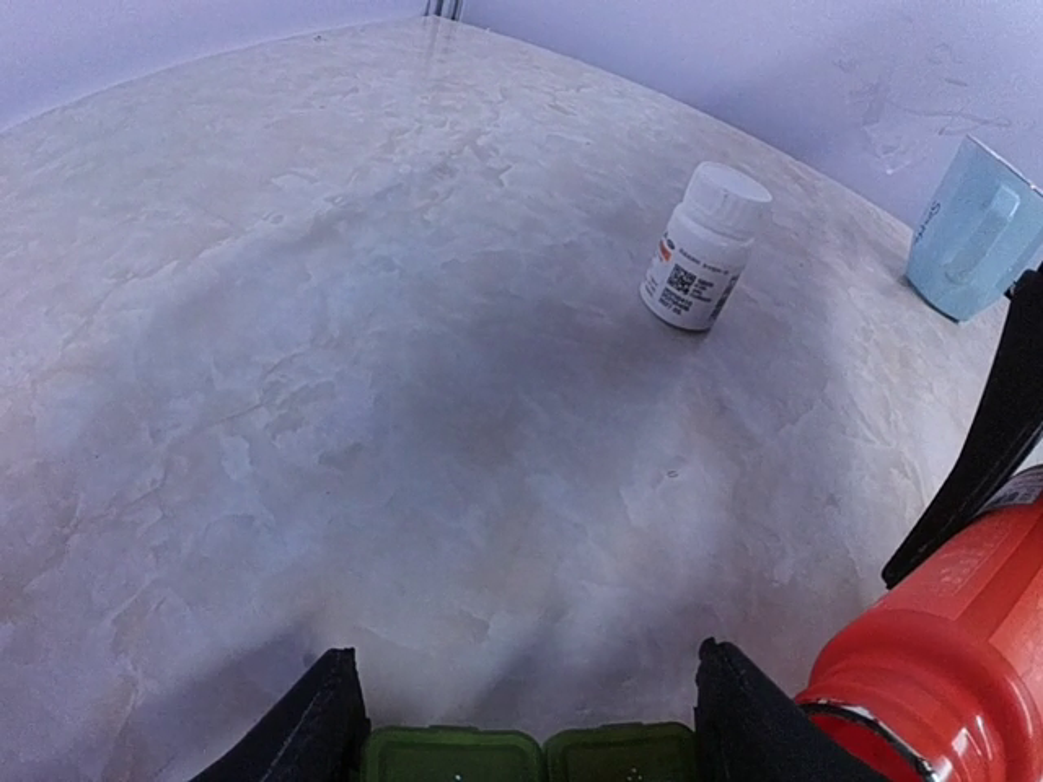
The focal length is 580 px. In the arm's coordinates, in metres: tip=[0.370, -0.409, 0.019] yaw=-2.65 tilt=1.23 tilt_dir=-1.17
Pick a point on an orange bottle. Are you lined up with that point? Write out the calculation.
Orange bottle: at (924, 688)
Spot straight below the gripper: (506, 700)
Offset right in the picture ≈ 0.051 m
Offset up in the picture ≈ -0.018 m, after correcting for the viewing angle (in raw pixels, the point is above the landing spot)
Picture right, in the arm's axes = (cos(yaw), sin(yaw)) = (cos(-2.65), sin(-2.65)) = (-0.882, -0.472)
Picture up, in the arm's axes = (-sin(yaw), cos(yaw)) = (0.472, -0.882)
Move = offset right · picture right + offset up · picture up = 0.051 · (-0.882, -0.472) + (-0.018) · (0.472, -0.882) = (-0.053, -0.008) m
Target = tip + move = (0.370, -0.409) + (-0.053, -0.008) = (0.317, -0.417) m
Length of the move = √((-0.053)² + (-0.008)²) = 0.054 m
Lined up (within 0.02 m)? 0.054 ≥ 0.02, so no
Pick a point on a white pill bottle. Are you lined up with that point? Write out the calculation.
White pill bottle: at (704, 248)
Spot straight below the gripper: (506, 700)
Offset right in the picture ≈ 0.062 m
Offset up in the picture ≈ 0.138 m
Picture right, in the arm's axes = (cos(yaw), sin(yaw)) = (cos(-2.65), sin(-2.65)) = (-0.882, -0.472)
Picture up, in the arm's axes = (-sin(yaw), cos(yaw)) = (0.472, -0.882)
Move = offset right · picture right + offset up · picture up = 0.062 · (-0.882, -0.472) + 0.138 · (0.472, -0.882) = (0.010, -0.151) m
Target = tip + move = (0.370, -0.409) + (0.010, -0.151) = (0.380, -0.560) m
Length of the move = √(0.010² + (-0.151)²) = 0.151 m
Lined up (within 0.02 m)? 0.151 ≥ 0.02, so no
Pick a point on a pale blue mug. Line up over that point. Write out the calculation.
Pale blue mug: at (980, 235)
Spot straight below the gripper: (506, 700)
Offset right in the picture ≈ 0.274 m
Offset up in the picture ≈ 0.217 m
Picture right, in the arm's axes = (cos(yaw), sin(yaw)) = (cos(-2.65), sin(-2.65)) = (-0.882, -0.472)
Picture up, in the arm's axes = (-sin(yaw), cos(yaw)) = (0.472, -0.882)
Move = offset right · picture right + offset up · picture up = 0.274 · (-0.882, -0.472) + 0.217 · (0.472, -0.882) = (-0.139, -0.321) m
Target = tip + move = (0.370, -0.409) + (-0.139, -0.321) = (0.231, -0.730) m
Length of the move = √((-0.139)² + (-0.321)²) = 0.350 m
Already lined up (within 0.02 m)? 0.350 ≥ 0.02, so no
